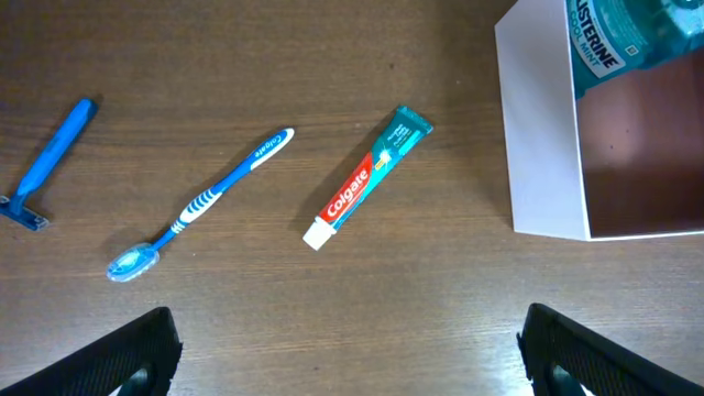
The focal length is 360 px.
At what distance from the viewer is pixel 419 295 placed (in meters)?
0.314

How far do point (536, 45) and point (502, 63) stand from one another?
53mm

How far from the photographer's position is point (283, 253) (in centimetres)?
30.6

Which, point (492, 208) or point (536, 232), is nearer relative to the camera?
point (536, 232)

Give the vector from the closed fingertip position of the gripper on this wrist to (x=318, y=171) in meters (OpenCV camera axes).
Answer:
(-0.029, -0.058, 0.215)

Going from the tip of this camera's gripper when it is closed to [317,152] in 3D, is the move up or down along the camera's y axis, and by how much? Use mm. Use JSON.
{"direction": "up", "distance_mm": 74}

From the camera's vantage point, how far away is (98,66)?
29.9cm

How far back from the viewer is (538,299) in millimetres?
321

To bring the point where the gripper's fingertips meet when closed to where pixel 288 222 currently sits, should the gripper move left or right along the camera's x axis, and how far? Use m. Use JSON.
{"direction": "left", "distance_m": 0.054}

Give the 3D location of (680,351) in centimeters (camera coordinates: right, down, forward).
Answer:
(30.5, 14.2, 32.9)

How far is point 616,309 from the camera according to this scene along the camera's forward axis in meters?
0.326

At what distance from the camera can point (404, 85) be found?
12.51 inches

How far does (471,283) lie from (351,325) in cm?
11.2

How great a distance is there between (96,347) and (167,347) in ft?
0.071

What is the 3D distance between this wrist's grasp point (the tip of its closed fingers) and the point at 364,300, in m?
0.222

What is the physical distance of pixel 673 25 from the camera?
0.195m

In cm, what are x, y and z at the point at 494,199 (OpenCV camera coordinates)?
(12.8, 0.1, 32.1)

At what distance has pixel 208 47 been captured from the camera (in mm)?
306

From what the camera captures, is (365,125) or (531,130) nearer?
(531,130)

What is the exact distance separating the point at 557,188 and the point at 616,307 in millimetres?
162

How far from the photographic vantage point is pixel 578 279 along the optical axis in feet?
1.064

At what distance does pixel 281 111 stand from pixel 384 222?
0.432 feet

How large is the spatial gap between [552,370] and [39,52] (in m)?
0.410

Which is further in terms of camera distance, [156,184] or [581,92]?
[156,184]

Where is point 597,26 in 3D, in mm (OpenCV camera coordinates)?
(156, -109, 225)
